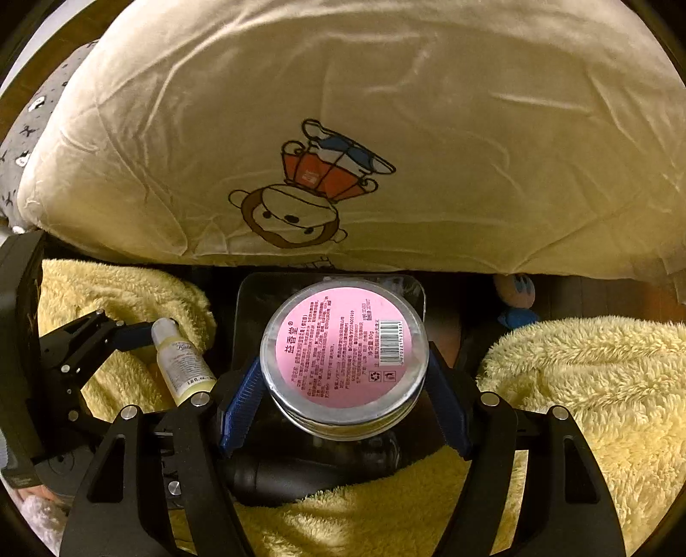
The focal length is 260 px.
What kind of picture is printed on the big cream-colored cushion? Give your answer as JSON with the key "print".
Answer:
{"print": "cartoon character"}
How far away does the spot at [221, 416] sit from the point where this was shot (inches)?
Answer:
It's roughly 2.6 inches from the lens.
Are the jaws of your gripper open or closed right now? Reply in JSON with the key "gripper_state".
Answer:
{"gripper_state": "open"}
How far does the spot at pixel [182, 360] sit from the spot at pixel [516, 304] (inches)?
Answer:
They're about 15.2 inches apart.
So how far away from us is the spot at [121, 274] in this picture (inches)?
Answer:
The camera is 11.2 inches from the spot at [121, 274].
Range to the spot at pixel [516, 304] (inches)?
Answer:
12.4 inches from the camera.
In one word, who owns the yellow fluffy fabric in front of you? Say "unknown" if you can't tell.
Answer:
Unknown
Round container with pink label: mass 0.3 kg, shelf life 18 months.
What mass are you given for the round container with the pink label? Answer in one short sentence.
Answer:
Its mass is given as 0.3 kg.
